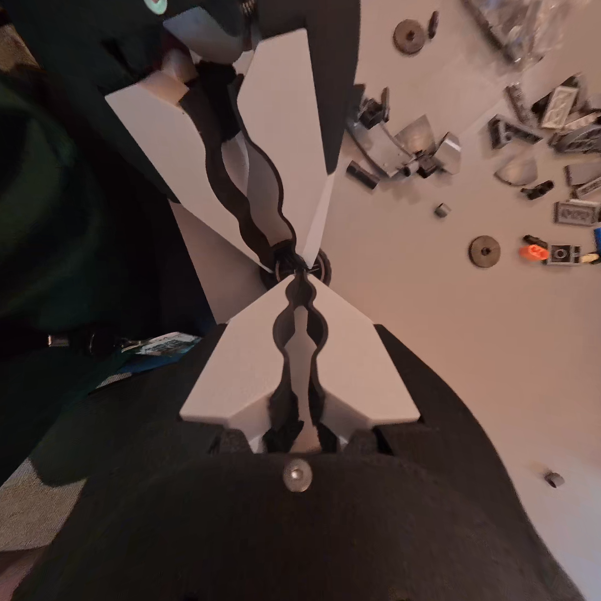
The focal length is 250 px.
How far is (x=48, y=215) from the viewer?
182 mm

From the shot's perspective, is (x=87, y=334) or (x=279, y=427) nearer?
(x=279, y=427)

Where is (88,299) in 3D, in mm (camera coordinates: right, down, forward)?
(-178, -1, 213)

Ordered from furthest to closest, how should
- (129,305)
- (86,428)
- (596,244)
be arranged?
(86,428)
(129,305)
(596,244)

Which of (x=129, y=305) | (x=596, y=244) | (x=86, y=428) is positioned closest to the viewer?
(x=596, y=244)

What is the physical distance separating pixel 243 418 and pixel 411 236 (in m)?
0.173

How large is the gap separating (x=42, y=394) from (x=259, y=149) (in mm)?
246

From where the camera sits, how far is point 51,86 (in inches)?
11.40

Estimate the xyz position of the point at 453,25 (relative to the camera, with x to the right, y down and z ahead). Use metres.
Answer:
(0.116, -0.208, 0.191)

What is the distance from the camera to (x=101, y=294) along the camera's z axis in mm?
224

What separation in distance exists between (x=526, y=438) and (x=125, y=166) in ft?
1.490

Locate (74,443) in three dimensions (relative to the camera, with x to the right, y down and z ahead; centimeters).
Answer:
(-27.8, 17.6, 31.0)

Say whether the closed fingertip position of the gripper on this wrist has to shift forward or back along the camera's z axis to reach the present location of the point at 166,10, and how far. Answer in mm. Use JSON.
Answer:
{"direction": "back", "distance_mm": 90}

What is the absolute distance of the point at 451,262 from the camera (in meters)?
0.188

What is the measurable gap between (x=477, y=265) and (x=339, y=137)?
0.159 metres

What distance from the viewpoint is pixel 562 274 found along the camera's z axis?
0.638 ft

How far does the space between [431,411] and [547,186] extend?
0.743 ft

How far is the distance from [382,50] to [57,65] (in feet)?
0.680

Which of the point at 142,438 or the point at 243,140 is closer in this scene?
the point at 142,438

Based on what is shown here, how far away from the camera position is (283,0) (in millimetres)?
62

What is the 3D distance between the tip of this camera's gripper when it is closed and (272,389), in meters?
0.092

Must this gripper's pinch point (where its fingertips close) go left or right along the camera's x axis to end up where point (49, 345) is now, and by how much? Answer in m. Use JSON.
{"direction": "left", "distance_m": 0.185}

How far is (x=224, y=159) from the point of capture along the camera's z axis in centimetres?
13.1

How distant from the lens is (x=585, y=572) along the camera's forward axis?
0.192m

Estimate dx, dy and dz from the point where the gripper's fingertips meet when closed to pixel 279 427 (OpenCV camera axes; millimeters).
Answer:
(-14, 100, 16)

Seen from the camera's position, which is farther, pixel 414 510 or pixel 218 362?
pixel 218 362

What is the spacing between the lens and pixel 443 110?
0.189 metres
